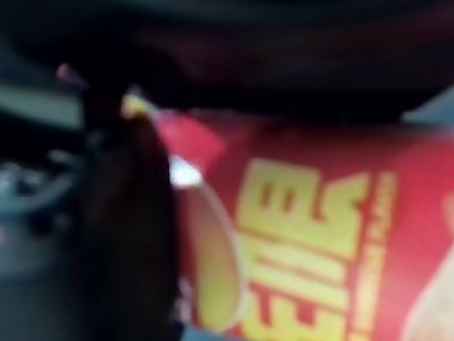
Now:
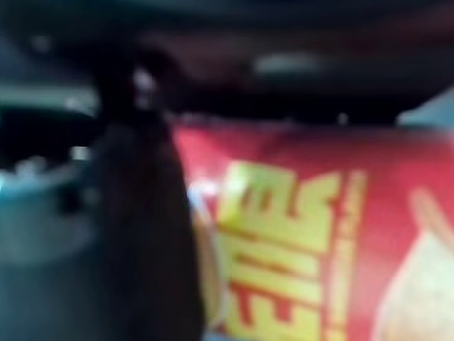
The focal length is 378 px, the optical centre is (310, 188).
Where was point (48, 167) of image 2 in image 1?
on the gripper
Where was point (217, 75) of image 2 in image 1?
on the gripper
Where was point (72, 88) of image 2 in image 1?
moved
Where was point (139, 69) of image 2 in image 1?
on the gripper
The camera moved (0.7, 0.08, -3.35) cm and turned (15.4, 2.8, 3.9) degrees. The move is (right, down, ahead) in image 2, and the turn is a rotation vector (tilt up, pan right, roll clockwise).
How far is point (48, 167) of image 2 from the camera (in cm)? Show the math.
Same point in image 1: it moves with the camera, so can't triangulate
Depth by eye ≈ 5.1 cm
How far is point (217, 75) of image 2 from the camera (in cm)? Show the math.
Same point in image 1: it moves with the camera, so can't triangulate
Depth by eye ≈ 6.4 cm
